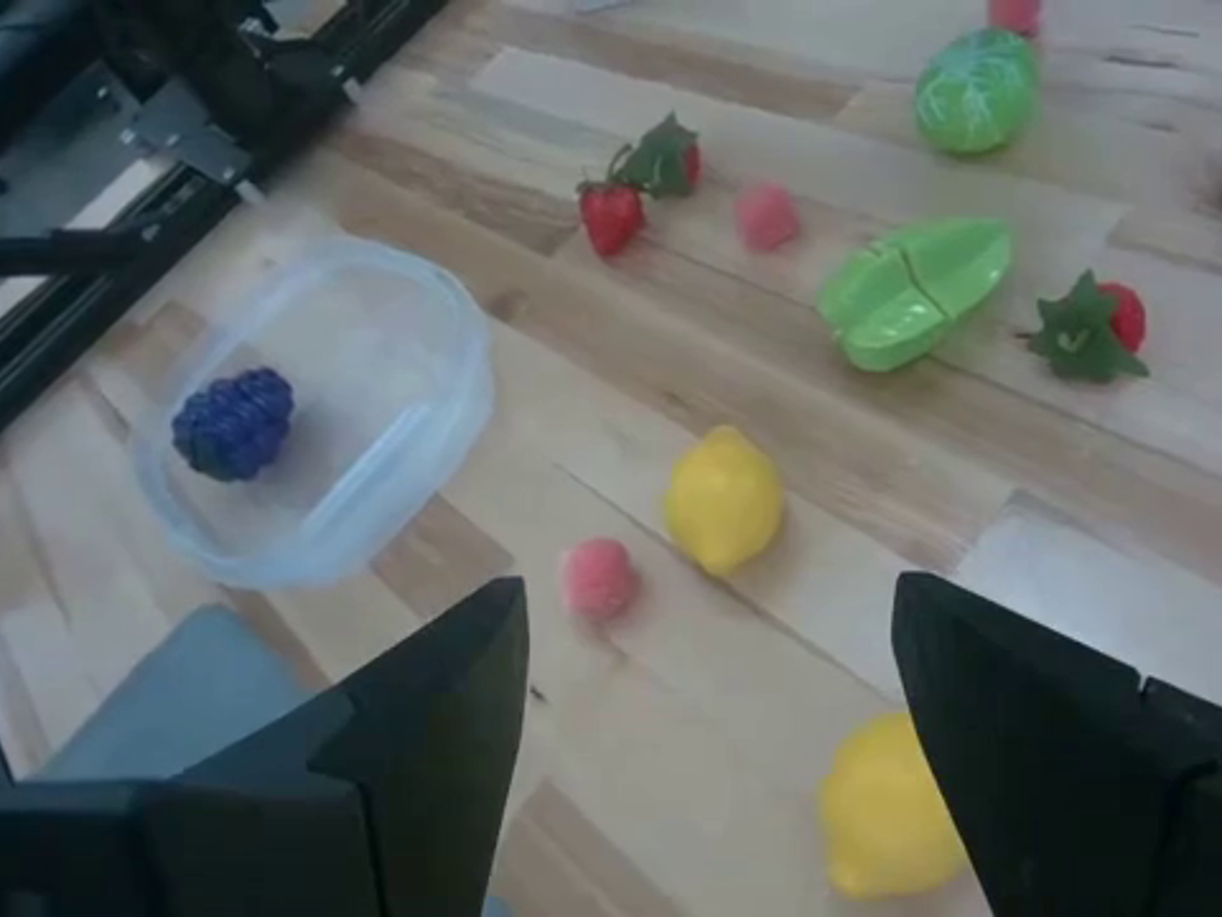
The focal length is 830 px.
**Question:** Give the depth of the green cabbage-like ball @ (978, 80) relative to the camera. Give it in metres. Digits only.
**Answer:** 0.341

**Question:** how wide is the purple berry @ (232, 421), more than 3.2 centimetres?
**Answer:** yes

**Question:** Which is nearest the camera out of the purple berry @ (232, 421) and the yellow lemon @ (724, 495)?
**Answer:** yellow lemon

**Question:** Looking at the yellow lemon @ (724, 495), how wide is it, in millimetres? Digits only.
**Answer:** 45

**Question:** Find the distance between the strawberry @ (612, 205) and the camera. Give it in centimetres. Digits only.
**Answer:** 40.7

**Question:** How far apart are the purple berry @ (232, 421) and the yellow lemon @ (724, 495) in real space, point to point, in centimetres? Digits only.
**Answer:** 25.3

